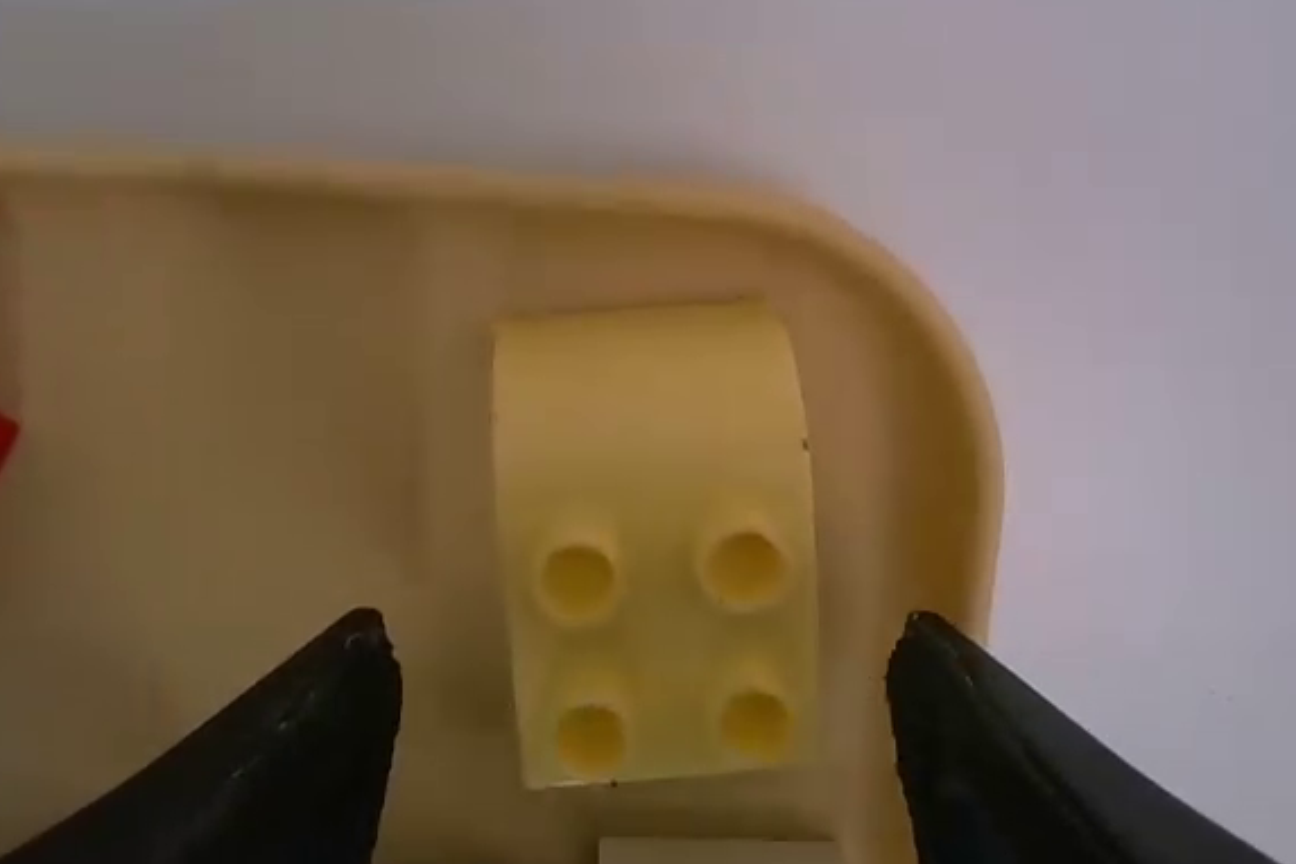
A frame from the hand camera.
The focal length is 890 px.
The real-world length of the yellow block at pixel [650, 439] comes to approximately 2.0 inches.
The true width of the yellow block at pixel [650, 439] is 1.3 inches.
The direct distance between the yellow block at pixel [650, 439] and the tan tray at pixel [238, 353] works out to 2.1 inches.
